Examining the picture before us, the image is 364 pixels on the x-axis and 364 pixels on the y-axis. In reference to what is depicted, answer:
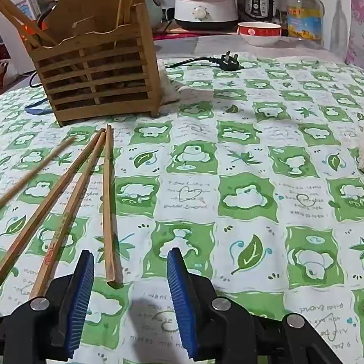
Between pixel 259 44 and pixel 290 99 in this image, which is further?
pixel 259 44

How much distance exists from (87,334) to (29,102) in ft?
1.534

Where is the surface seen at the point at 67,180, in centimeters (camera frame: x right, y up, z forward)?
(-10.8, 0.2, 22.0)

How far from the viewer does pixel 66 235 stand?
172mm

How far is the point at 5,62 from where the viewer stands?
2024 mm

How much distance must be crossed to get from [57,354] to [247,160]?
201mm

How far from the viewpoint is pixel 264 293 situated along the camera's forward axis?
129 millimetres

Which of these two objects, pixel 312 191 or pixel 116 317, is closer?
pixel 116 317

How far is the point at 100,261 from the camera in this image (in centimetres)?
15.4

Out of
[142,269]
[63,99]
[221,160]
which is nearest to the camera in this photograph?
[142,269]

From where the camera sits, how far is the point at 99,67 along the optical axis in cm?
26.1

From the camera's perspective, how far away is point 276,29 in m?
0.535

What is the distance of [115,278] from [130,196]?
0.072 m

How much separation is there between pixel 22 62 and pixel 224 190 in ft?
9.403

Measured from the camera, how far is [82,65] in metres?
0.260

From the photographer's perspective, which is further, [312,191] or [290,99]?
[290,99]

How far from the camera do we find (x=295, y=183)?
0.628 ft

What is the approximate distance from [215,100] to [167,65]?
197 mm

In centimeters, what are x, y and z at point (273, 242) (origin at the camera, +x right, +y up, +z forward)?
(6.1, -3.8, 15.4)

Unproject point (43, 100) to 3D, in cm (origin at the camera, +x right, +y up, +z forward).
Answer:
(-25.1, 15.8, 40.1)

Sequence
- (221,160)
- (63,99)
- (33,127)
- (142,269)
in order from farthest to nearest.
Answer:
(33,127), (63,99), (221,160), (142,269)

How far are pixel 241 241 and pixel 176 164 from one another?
0.309 ft

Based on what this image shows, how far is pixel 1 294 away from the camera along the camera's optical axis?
0.130 meters
